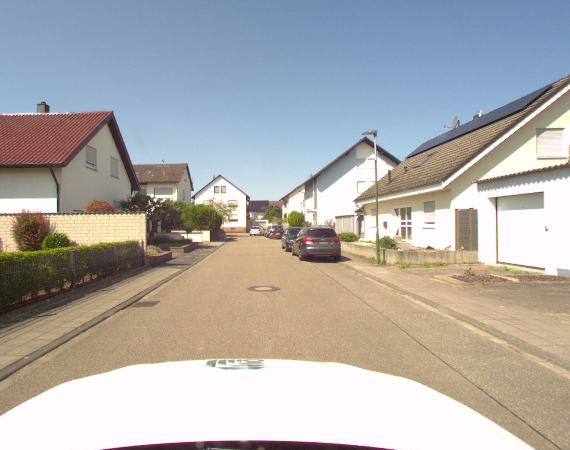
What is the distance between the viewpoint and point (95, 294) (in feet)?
24.8

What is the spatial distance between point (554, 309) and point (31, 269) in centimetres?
960

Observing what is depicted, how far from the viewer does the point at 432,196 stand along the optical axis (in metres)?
18.3

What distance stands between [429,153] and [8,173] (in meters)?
23.5

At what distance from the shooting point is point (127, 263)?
11.6 m

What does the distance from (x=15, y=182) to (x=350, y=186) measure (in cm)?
3508

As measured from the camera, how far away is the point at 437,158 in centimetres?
2065

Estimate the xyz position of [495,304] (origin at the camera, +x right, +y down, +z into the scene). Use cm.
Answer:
(380, 145, 730)

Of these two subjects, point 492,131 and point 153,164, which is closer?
point 492,131

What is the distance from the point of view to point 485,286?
30.2 ft

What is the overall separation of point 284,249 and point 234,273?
40.7 ft

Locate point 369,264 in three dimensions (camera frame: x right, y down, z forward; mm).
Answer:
(3058, 1492, 14226)

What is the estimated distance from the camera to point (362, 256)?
17359 mm

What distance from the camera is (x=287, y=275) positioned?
435 inches

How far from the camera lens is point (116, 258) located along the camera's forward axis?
1000cm

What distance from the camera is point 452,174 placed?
1613cm

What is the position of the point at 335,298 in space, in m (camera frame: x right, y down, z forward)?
(0.99, 1.52, 7.74)

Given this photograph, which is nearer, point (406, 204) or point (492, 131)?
point (492, 131)

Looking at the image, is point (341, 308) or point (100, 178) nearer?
point (341, 308)

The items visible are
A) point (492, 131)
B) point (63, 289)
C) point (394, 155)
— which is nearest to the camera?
point (63, 289)

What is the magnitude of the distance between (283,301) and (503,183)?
935 centimetres

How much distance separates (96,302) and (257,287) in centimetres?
366

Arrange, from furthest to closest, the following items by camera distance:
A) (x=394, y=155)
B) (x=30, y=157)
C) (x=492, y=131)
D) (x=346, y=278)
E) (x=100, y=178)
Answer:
(x=394, y=155) > (x=100, y=178) > (x=492, y=131) > (x=30, y=157) > (x=346, y=278)
